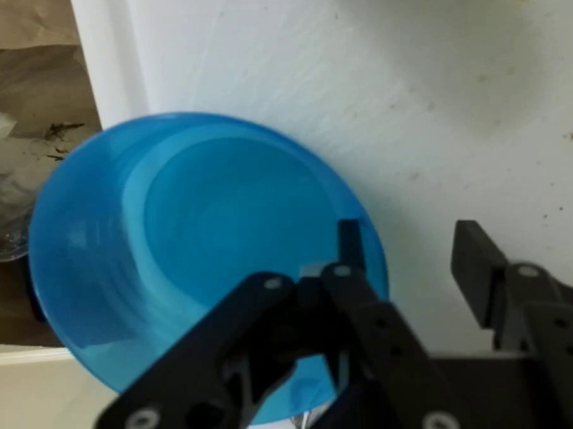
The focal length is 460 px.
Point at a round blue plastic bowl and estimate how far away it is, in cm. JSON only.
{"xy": [190, 202], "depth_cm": 19.7}
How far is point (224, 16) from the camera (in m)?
0.167
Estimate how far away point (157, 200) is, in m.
0.197
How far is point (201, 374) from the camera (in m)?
0.088
